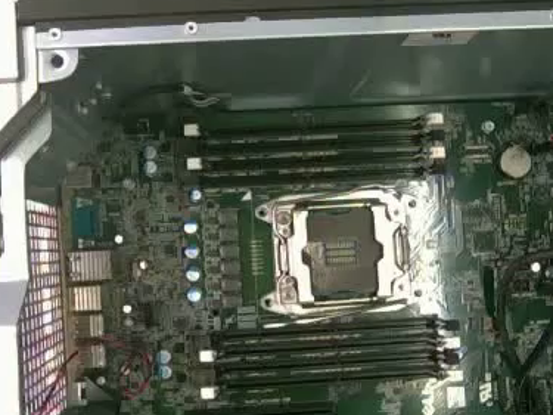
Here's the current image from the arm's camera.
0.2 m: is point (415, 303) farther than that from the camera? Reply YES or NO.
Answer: YES.
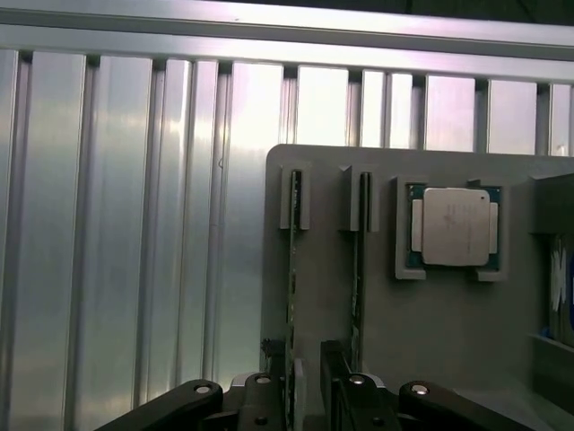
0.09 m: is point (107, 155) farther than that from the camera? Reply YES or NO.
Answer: YES.
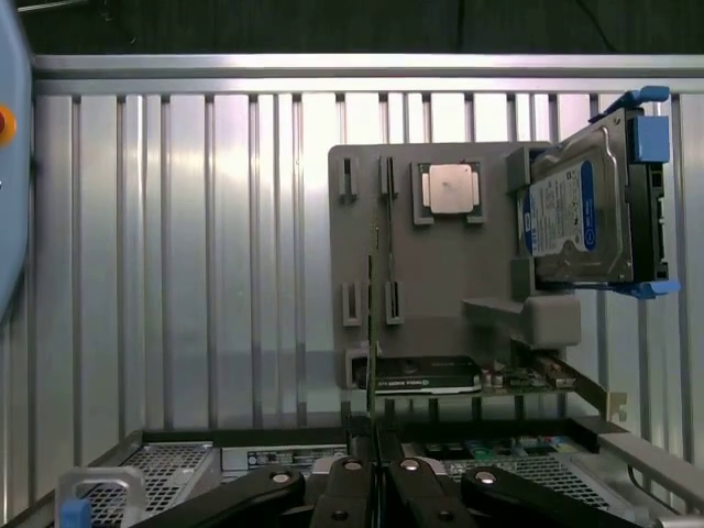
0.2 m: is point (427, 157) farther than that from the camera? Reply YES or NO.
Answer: YES.
